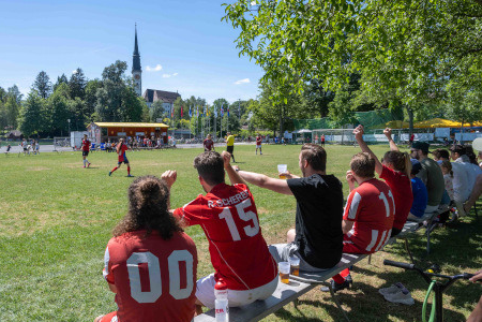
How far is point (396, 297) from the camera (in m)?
4.08
